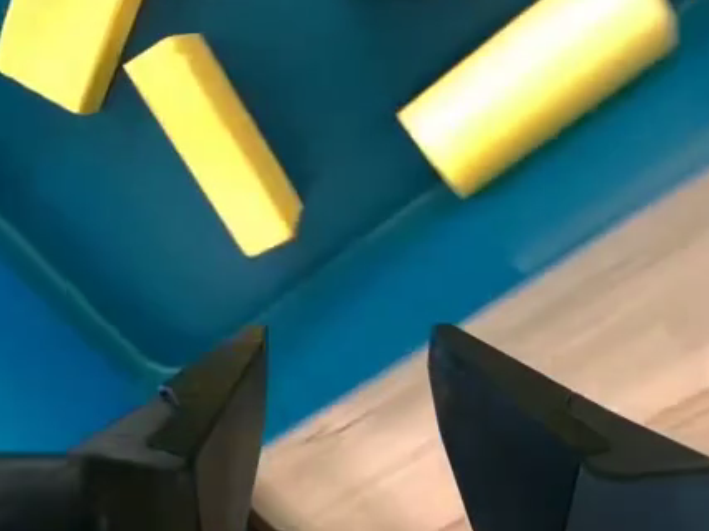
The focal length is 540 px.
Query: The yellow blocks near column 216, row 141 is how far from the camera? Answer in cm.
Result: 13.6 cm.
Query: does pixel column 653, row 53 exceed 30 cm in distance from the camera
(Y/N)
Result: N.
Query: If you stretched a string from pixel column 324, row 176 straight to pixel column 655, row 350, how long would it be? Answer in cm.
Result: 12.9 cm.
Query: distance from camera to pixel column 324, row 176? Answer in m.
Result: 0.172 m.
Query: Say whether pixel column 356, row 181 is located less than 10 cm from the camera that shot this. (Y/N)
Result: N.
